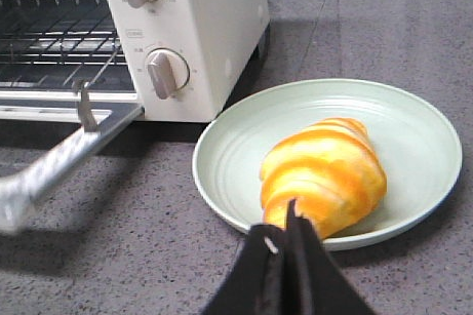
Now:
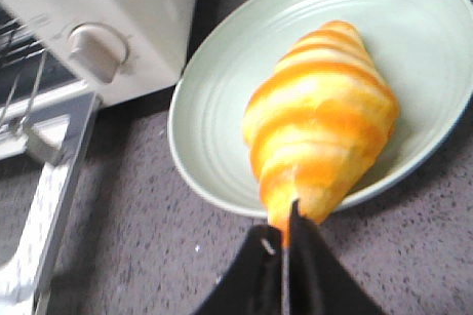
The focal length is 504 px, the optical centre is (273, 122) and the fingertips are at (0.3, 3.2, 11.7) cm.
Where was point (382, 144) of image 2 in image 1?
[366, 212]
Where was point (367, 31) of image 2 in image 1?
[373, 137]
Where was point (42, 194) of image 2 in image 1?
[66, 145]
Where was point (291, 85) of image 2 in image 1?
[315, 141]
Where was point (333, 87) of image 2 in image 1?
[347, 152]
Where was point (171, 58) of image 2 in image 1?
[215, 101]
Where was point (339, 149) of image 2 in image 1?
[337, 197]
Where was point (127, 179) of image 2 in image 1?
[137, 182]
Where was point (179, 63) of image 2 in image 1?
[218, 107]
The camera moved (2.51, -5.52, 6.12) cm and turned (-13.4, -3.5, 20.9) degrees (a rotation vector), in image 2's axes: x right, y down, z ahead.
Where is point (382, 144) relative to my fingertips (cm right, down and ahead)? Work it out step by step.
Match in image 1: (366, 212)
Lens distortion: small
Without the rotation = (366, 212) rotated by (13.4, 3.5, -20.9) degrees = (402, 51)
Shift in y = 51 - 144 = -93 px
Pixels from centre = 51 - 122 = -71 px
Depth = (focal length * move down - pixels from centre * move ahead) / shift = (504 * (-5.52) - (-71) * 6.12) / (-93) = (-2782.08 - (-434.52)) / (-93) = -2347.56 / (-93) = 25.2 cm
Right of the camera = (x - centre x) * depth / focal length = (382 - 273) * 25.2 / 504 = 5.4 cm
Down from the camera = (y - centre y) * depth / focal length = (144 - 122) * 25.2 / 504 = 1.1 cm
Offset = (right, down, depth) - fingertips = (5.4, 1.1, 25.2) - (0.3, 3.2, 11.7) = (5.1, -2.1, 13.5) cm
If I closed now, would that point be between the fingertips? no
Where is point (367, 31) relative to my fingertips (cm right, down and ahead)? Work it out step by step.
Match in image 1: (373, 137)
Lens distortion: small
Without the rotation = (373, 137) rotated by (13.4, 3.5, -20.9) degrees = (385, -25)
Shift in y = -25 - 31 = -56 px
Pixels from centre = -25 - 122 = -147 px
Depth = (focal length * move down - pixels from centre * move ahead) / shift = (504 * (-5.52) - (-147) * 6.12) / (-56) = (-2782.08 - (-899.64)) / (-56) = -1882.44 / (-56) = 33.6 cm
Right of the camera = (x - centre x) * depth / focal length = (367 - 273) * 33.6 / 504 = 6.3 cm
Down from the camera = (y - centre y) * depth / focal length = (31 - 122) * 33.6 / 504 = -6.1 cm
Offset = (right, down, depth) - fingertips = (6.3, -6.1, 33.6) - (0.3, 3.2, 11.7) = (6.0, -9.3, 21.9) cm
If I closed now, would that point be between the fingertips? no
